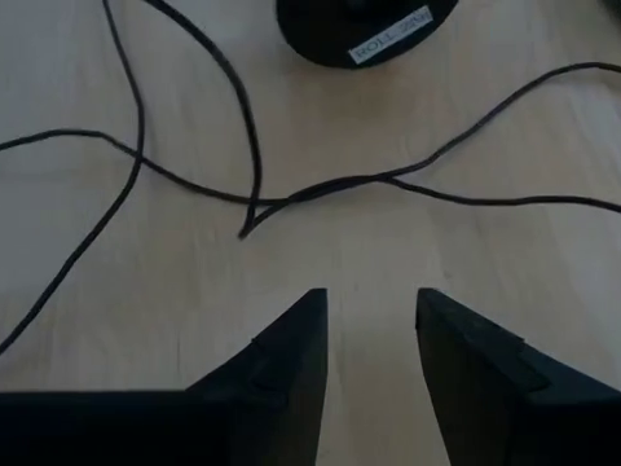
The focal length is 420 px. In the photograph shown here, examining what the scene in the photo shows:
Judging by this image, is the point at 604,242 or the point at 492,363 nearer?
the point at 492,363

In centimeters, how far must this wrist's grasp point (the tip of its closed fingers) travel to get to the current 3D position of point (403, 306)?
3.9

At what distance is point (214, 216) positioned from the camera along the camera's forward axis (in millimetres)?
158

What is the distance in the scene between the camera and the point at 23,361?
0.146 m

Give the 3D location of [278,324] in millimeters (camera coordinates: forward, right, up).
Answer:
(84, -6, -18)

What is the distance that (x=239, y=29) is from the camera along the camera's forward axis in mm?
185

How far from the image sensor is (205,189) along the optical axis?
16.2cm

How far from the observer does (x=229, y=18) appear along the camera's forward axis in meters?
0.187

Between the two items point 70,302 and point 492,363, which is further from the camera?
point 70,302

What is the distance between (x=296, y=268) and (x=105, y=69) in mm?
120

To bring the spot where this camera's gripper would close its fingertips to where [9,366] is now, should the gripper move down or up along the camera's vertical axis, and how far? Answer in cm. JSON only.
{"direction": "down", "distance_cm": 2.6}

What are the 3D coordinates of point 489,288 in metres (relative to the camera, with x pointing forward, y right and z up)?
(0.144, 0.063, -0.019)

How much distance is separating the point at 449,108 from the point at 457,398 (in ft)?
0.407

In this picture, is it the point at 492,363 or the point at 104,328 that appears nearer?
the point at 492,363

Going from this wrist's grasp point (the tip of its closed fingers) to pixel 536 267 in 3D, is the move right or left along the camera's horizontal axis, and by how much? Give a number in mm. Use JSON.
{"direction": "right", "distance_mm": 64}

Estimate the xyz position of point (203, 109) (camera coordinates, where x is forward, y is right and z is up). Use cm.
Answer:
(17.3, -4.3, 5.0)

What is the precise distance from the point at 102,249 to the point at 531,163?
0.163m

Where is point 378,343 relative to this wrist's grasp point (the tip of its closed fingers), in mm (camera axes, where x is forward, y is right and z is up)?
(32, 7, -18)

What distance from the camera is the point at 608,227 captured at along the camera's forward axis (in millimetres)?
148

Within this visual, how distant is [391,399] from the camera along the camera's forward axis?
5.31 inches

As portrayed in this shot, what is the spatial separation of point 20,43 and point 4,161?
5.7cm

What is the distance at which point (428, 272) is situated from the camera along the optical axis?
0.483 ft

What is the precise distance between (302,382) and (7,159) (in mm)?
165

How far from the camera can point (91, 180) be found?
0.166m

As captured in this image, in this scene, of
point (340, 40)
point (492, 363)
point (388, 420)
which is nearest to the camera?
point (492, 363)

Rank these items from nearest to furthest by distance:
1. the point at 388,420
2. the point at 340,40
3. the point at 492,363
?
1. the point at 492,363
2. the point at 388,420
3. the point at 340,40

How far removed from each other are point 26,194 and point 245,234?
86 mm
